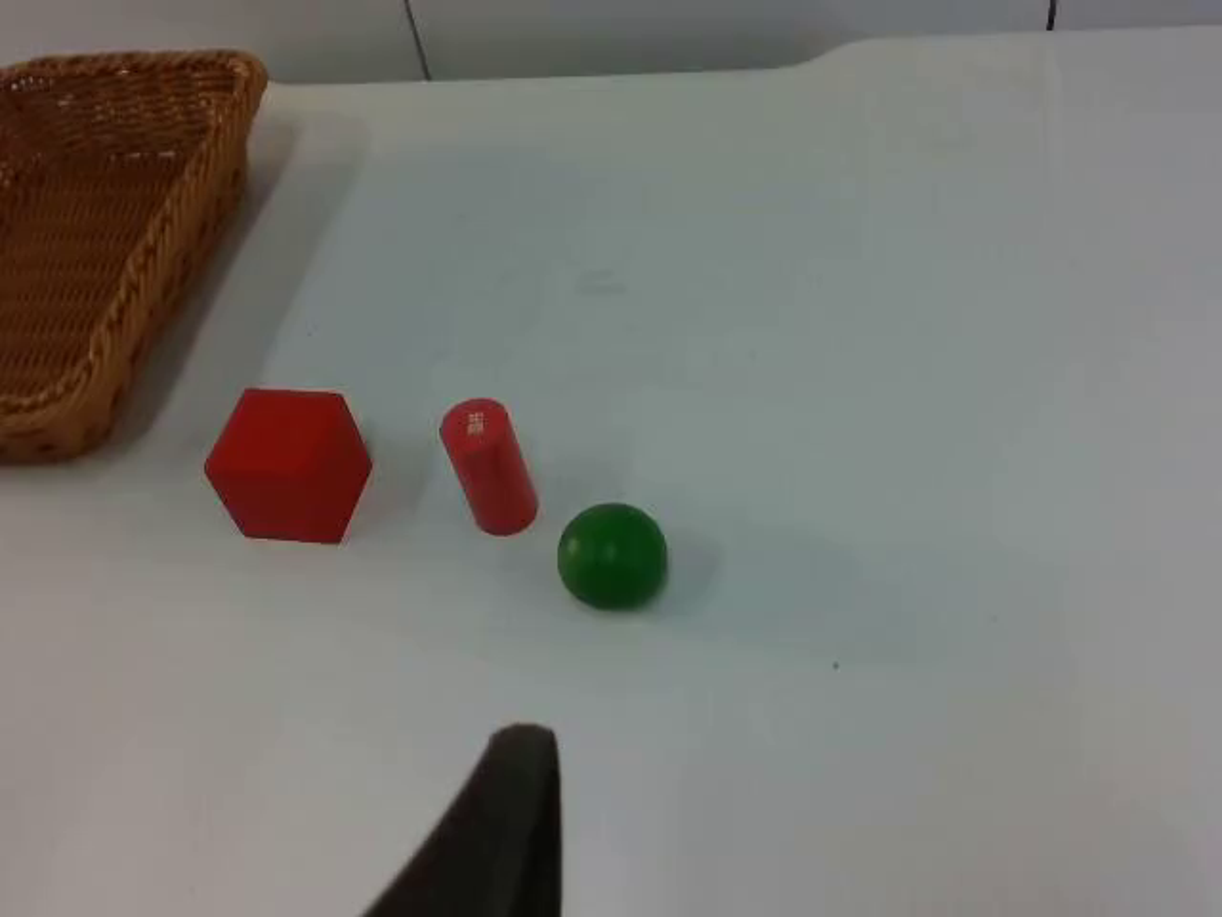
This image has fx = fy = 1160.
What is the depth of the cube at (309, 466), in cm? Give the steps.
True span ≈ 7.2 cm
Endpoints: (209, 459), (369, 471)
Span in pixels = sqrt((369 - 209)^2 + (471 - 459)^2) = 160 px
Distance = focal length * true span / span in pixels = 1160 * 7.2 / 160 = 52.2 cm
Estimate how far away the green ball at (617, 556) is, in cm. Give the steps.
True span ≈ 4.2 cm
Endpoints: (558, 556), (665, 556)
Span in pixels = 665 - 558 = 107 px
Distance = focal length * true span / span in pixels = 1160 * 4.2 / 107 = 45.5 cm
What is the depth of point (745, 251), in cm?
61.1
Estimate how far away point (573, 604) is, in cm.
47.9
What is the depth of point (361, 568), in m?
0.507
